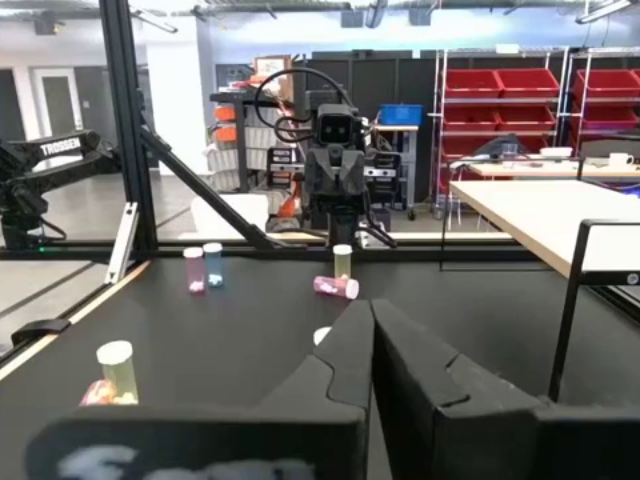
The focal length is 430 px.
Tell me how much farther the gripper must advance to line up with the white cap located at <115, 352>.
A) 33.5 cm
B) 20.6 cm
B) 20.6 cm
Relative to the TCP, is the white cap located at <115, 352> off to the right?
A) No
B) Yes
A) No
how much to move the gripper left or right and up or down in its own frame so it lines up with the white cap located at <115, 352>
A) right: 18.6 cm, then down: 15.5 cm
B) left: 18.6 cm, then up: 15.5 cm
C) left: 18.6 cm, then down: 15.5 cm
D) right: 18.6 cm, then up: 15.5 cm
C) left: 18.6 cm, then down: 15.5 cm
